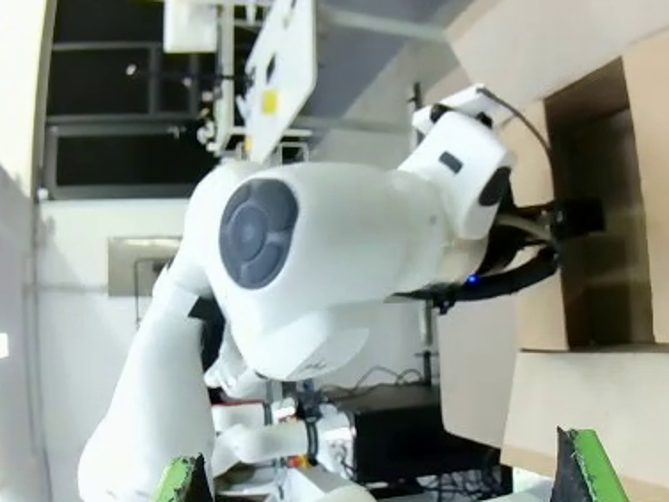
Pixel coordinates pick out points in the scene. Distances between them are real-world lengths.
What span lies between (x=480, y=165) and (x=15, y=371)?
4089 millimetres

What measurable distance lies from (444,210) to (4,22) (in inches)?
183.94

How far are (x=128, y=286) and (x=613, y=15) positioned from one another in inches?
188.13

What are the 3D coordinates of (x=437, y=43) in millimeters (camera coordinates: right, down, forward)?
(444, -917, 2727)

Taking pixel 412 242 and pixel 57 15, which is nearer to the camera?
pixel 412 242

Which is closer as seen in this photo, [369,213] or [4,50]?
[369,213]

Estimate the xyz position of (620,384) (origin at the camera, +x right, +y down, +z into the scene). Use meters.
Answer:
(0.242, 0.110, 0.503)

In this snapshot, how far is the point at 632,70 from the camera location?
48.8 cm

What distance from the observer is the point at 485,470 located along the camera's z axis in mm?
2109

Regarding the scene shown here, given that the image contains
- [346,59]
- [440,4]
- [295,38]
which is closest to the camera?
[295,38]

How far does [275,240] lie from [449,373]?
760 millimetres

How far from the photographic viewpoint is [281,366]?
0.423 m

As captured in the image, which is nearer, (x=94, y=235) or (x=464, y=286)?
(x=464, y=286)

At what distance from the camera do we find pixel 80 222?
16.022ft

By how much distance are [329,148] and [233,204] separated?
374.9 cm

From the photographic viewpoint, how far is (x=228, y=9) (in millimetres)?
4386

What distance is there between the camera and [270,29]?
2.412 metres

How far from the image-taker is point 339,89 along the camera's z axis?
4.025m

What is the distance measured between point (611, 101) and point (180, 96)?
4.817 metres

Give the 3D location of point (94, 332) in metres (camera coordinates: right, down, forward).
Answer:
(-1.842, 0.601, 4.715)

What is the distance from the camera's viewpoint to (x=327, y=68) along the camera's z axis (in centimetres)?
430.7

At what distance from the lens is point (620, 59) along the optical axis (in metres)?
0.517

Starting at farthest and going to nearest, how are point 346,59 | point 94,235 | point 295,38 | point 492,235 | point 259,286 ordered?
point 94,235
point 346,59
point 295,38
point 492,235
point 259,286
